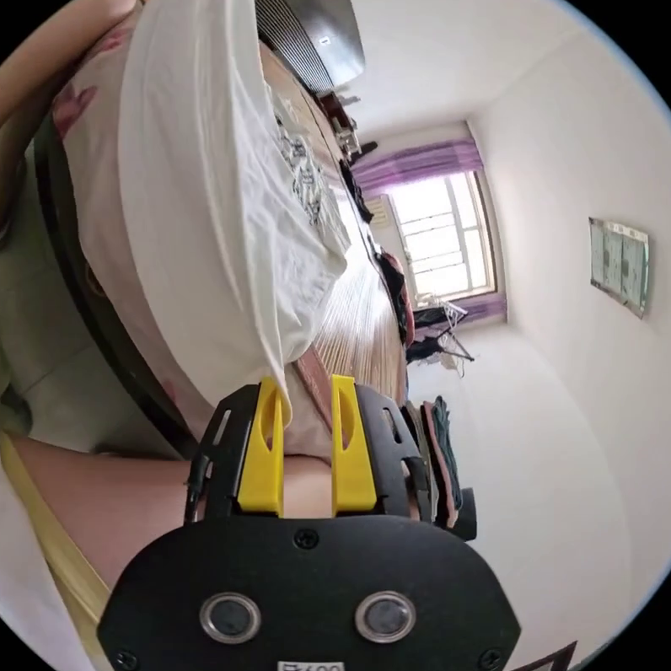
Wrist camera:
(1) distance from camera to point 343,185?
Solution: ~1.318 metres.
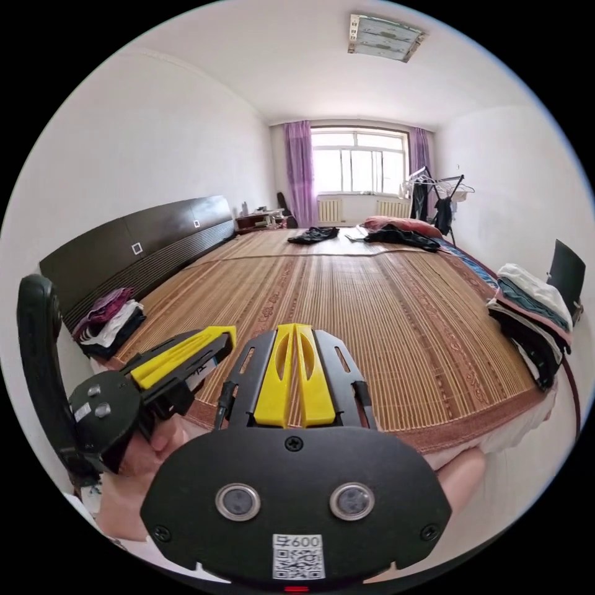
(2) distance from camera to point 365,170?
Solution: ~4.157 metres.
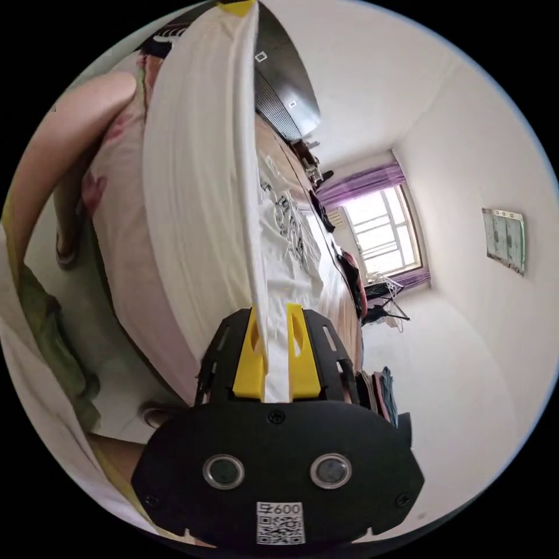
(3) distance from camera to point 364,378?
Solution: ~0.790 metres.
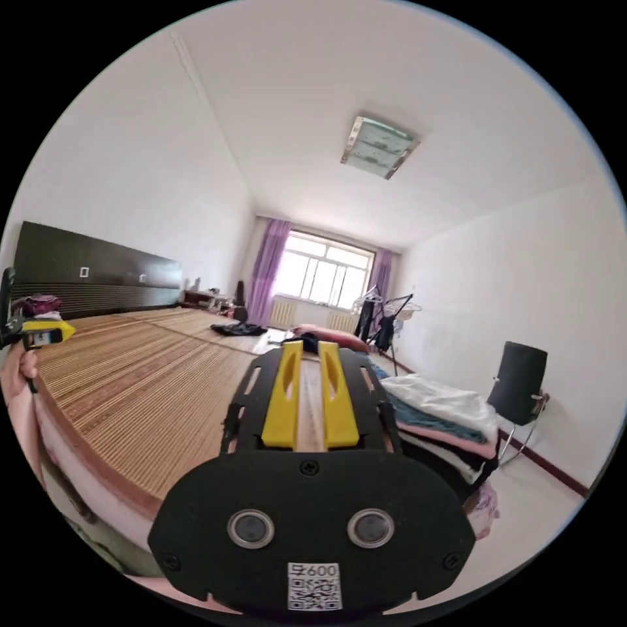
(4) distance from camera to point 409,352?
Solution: ~4.237 metres.
